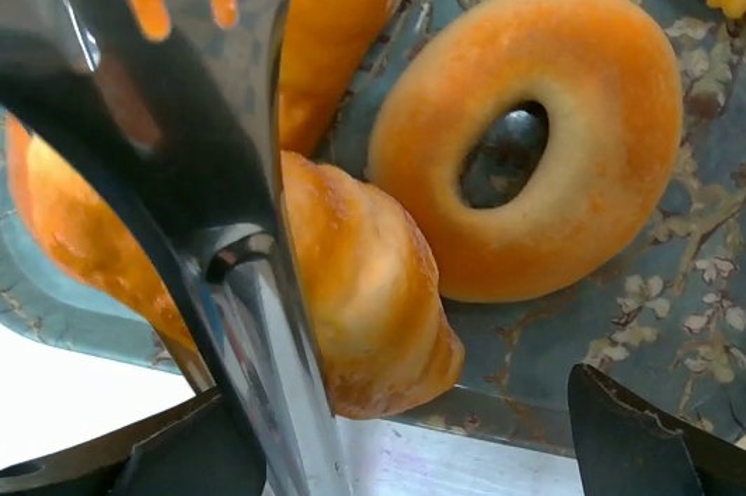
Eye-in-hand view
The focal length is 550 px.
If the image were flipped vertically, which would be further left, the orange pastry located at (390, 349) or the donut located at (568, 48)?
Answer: the orange pastry
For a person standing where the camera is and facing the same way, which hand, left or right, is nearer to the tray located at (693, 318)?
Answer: right
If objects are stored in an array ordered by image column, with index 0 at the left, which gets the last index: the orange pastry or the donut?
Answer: the donut
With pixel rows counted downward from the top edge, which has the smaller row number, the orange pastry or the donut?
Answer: the donut
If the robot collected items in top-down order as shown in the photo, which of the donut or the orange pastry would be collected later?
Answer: the orange pastry
